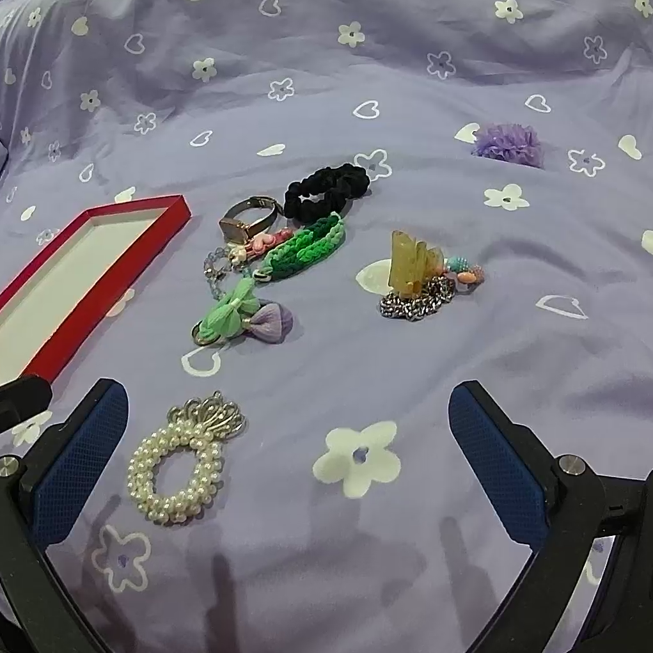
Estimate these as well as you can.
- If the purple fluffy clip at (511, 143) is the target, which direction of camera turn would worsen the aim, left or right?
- left
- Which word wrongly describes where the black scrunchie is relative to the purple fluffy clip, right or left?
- right
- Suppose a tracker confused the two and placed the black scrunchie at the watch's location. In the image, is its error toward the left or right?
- left
